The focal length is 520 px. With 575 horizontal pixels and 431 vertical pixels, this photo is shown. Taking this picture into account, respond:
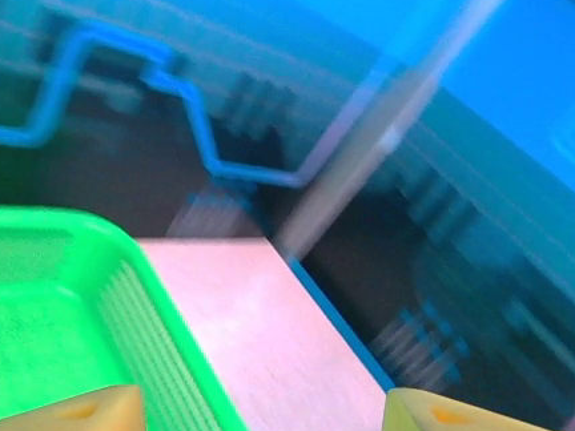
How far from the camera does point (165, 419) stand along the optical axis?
512 mm

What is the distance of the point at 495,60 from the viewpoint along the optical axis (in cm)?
80.4

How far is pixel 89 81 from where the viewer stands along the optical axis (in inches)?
21.29

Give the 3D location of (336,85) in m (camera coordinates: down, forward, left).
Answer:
(-0.195, 0.789, -0.072)

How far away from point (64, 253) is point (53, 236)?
0.101 ft

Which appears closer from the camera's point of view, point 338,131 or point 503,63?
point 503,63

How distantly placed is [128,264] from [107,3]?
27.5 cm

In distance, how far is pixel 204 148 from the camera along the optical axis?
0.714 meters

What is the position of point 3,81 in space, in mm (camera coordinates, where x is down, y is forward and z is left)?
(-129, 483, 274)

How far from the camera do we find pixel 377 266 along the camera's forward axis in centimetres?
91.7

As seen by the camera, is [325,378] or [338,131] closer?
[325,378]

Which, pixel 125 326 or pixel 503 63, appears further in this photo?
pixel 503 63

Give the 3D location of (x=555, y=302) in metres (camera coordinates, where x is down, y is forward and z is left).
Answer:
(0.122, 0.738, -0.373)

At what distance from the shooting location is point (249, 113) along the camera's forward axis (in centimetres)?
72.2

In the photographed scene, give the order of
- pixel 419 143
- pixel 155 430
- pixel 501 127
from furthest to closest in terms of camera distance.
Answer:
pixel 419 143, pixel 501 127, pixel 155 430

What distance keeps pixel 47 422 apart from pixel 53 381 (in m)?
0.494

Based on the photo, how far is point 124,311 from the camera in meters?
0.569

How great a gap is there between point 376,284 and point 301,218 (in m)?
0.185

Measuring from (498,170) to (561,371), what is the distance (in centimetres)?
29.7

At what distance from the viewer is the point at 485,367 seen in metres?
0.793

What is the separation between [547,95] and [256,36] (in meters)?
0.429

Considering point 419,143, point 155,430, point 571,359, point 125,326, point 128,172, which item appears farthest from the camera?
point 419,143

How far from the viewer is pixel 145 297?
1.829ft
